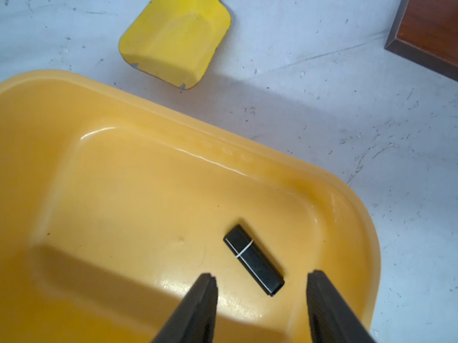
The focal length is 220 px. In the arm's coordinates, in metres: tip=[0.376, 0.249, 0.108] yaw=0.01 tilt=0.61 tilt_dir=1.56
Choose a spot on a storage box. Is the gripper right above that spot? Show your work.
Storage box: at (19, 157)
Where the gripper would land: (260, 242)
Gap right in the image ≈ -0.170 m
Gap up in the image ≈ 0.060 m
Image right, in the arm's axes = (cos(yaw), sin(yaw)) = (cos(0.01), sin(0.01)) = (1.000, 0.010)
Image up, in the arm's axes = (-sin(yaw), cos(yaw)) = (-0.010, 1.000)
Move = gap right * image right + gap up * image up = -0.170 * (1.000, 0.010) + 0.060 * (-0.010, 1.000) = (-0.171, 0.058) m
New position = tip + move = (0.376, 0.249) + (-0.171, 0.058) = (0.205, 0.307) m
Length of the move = sqrt((-0.171)^2 + 0.058^2) = 0.181 m
Lined up (within 0.02 m)? 0.181 >= 0.02, so no
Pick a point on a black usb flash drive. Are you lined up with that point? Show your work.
Black usb flash drive: at (253, 260)
Where the gripper would land: (260, 242)
Gap right in the image ≈ -0.005 m
Gap up in the image ≈ -0.010 m
Image right, in the arm's axes = (cos(yaw), sin(yaw)) = (cos(0.01), sin(0.01)) = (1.000, 0.010)
Image up, in the arm's axes = (-sin(yaw), cos(yaw)) = (-0.010, 1.000)
Move = gap right * image right + gap up * image up = -0.005 * (1.000, 0.010) + (-0.010) * (-0.010, 1.000) = (-0.005, -0.010) m
New position = tip + move = (0.376, 0.249) + (-0.005, -0.010) = (0.371, 0.239) m
Length of the move = sqrt((-0.005)^2 + (-0.010)^2) = 0.011 m
Lined up (within 0.02 m)? 0.011 < 0.02, so yes
